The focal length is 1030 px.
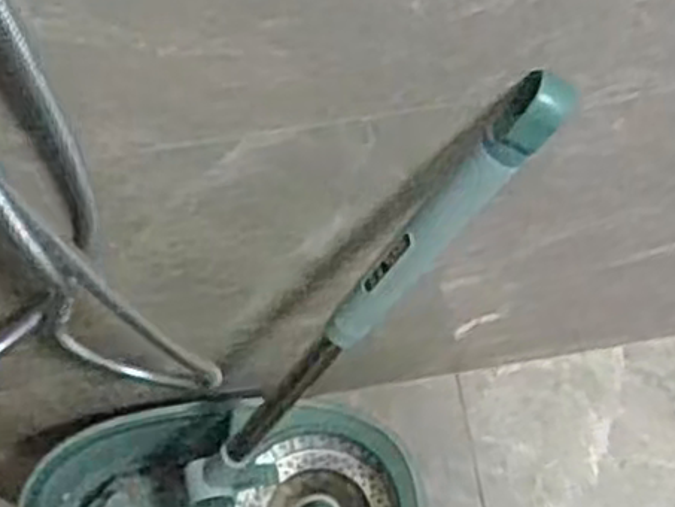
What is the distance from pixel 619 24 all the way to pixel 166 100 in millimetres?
259

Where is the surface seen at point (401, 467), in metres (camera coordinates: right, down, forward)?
(0.070, 0.232, 1.102)

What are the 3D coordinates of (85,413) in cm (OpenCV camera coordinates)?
(-27.9, 17.9, 114.9)

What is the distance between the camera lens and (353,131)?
25.79 inches

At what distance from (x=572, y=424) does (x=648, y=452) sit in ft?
0.35

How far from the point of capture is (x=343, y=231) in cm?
82.1

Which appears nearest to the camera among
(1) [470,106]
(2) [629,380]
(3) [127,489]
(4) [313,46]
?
(4) [313,46]

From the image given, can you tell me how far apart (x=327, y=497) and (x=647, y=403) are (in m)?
0.47

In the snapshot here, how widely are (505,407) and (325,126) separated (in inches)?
30.66

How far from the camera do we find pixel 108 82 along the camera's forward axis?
0.57 m

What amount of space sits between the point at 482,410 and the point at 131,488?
1.490ft

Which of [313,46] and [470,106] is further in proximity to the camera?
[470,106]

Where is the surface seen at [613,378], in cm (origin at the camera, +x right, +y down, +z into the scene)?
(36.6, 16.5, 134.8)

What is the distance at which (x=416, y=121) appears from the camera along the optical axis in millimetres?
667

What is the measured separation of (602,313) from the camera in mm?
1202

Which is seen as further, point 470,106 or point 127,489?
point 127,489

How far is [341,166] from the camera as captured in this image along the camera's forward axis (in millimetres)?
703

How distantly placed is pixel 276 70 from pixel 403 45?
0.230 feet

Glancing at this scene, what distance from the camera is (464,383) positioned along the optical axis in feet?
4.37

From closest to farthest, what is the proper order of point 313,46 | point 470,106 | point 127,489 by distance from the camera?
1. point 313,46
2. point 470,106
3. point 127,489

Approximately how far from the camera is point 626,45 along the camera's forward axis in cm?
61.5

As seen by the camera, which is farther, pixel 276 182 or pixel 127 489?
pixel 127 489

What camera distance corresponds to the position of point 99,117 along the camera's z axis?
1.970 ft
